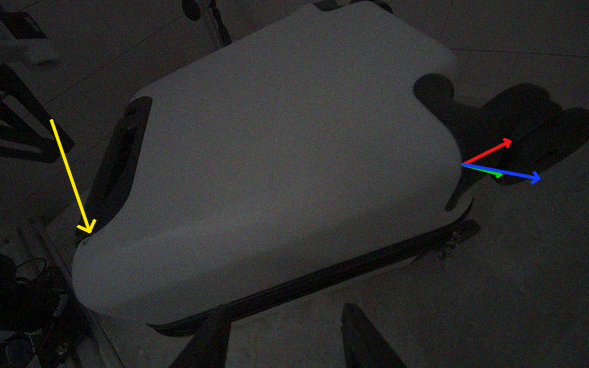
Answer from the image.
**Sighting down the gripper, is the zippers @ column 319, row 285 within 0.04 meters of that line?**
No.

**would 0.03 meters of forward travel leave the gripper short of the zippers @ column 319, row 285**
Yes.

